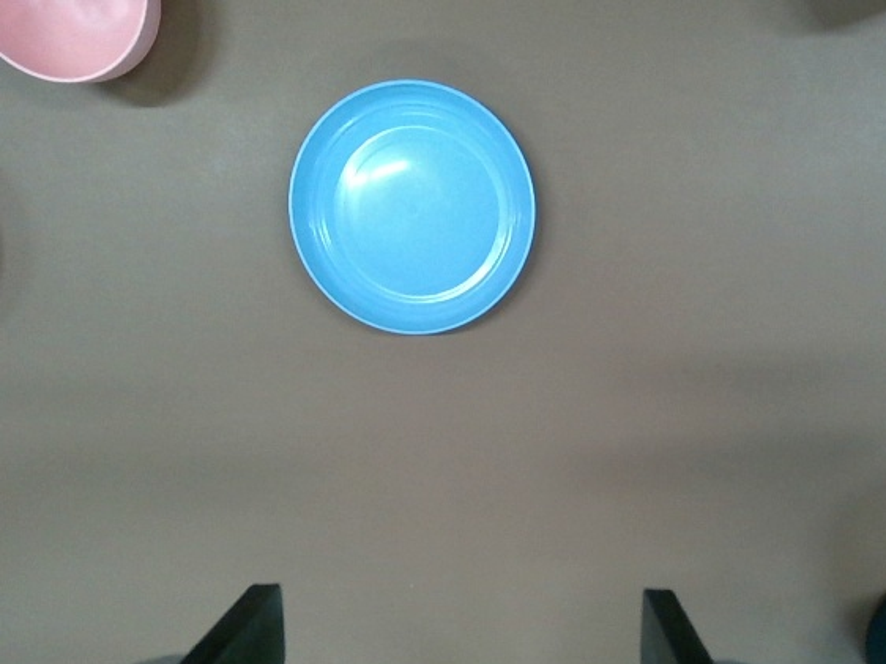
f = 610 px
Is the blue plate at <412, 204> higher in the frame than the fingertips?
yes
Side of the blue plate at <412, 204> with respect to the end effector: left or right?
left
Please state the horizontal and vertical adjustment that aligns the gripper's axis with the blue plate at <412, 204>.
left by 6.5cm and up by 16.5cm
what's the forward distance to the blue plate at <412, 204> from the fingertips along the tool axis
36.2cm
